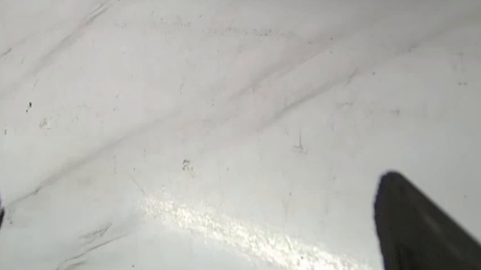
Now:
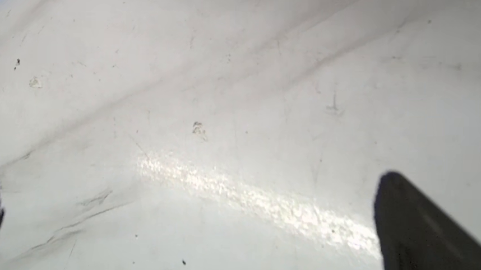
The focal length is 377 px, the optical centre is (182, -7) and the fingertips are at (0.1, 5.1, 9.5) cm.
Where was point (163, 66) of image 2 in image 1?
[157, 109]
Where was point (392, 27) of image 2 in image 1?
[344, 78]
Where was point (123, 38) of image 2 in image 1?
[123, 84]
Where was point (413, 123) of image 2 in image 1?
[365, 160]
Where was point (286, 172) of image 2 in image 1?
[261, 205]
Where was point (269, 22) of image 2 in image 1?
[245, 72]
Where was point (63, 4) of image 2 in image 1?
[70, 53]
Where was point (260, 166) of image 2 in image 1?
[240, 199]
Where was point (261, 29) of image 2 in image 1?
[239, 78]
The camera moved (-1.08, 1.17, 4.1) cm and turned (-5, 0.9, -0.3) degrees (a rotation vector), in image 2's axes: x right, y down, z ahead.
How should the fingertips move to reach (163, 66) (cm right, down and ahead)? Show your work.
Same point in image 1: (157, 109)
Lens distortion: small
Corrected for the turn = (157, 109) rotated by (5, -0.9, 0.3) degrees = (151, 74)
Shift in x = 151 - 163 = -12 px
Pixels from centre = 151 - 182 = -31 px
Depth = (focal length * move right - pixels from centre * move ahead) / shift = (377 * (-1.08) - (-31) * 4.1) / (-12) = (-407.16 - (-127.1)) / (-12) = -280.06 / (-12) = 23.3 cm
Right of the camera ~ -1.2 cm
Down from the camera ~ 4.2 cm
Offset = (right, down, depth) - fingertips = (-1.2, 4.2, 23.3) - (0.1, 5.1, 9.5) = (-1.3, -0.9, 13.8) cm
Between the fingers? no
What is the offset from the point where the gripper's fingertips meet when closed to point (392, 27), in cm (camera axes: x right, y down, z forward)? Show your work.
Same point in image 1: (344, 78)
Lens distortion: small
Corrected for the turn = (344, 78) rotated by (5, -0.9, 0.3) degrees = (334, 44)
Shift in x = 334 - 392 = -58 px
Pixels from centre = 334 - 182 = 152 px
Depth = (focal length * move right - pixels from centre * move ahead) / shift = (377 * (-1.08) - 152 * 4.1) / (-58) = (-407.16 - 623.2) / (-58) = -1030.36 / (-58) = 17.8 cm
Right of the camera = (x - centre x) * depth / focal length = (392 - 182) * 17.8 / 377 = 9.9 cm
Down from the camera = (y - centre y) * depth / focal length = (27 - (-7)) * 17.8 / 377 = 1.6 cm
Offset = (right, down, depth) - fingertips = (9.9, 1.6, 17.8) - (0.1, 5.1, 9.5) = (9.8, -3.5, 8.3) cm
Between the fingers? no
